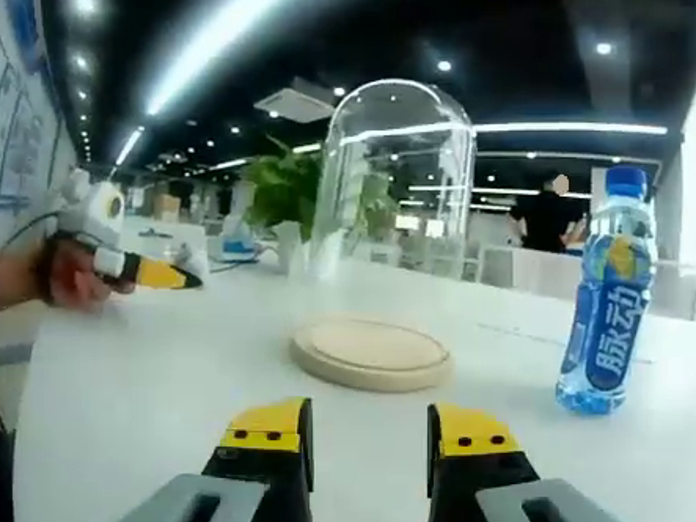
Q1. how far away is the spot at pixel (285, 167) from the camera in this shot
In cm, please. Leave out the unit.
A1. 64

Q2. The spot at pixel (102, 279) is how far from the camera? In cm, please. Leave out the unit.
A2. 26

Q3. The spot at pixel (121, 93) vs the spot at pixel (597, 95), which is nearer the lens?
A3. spot at pixel (597, 95)

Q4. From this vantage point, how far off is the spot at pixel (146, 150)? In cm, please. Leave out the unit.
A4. 490

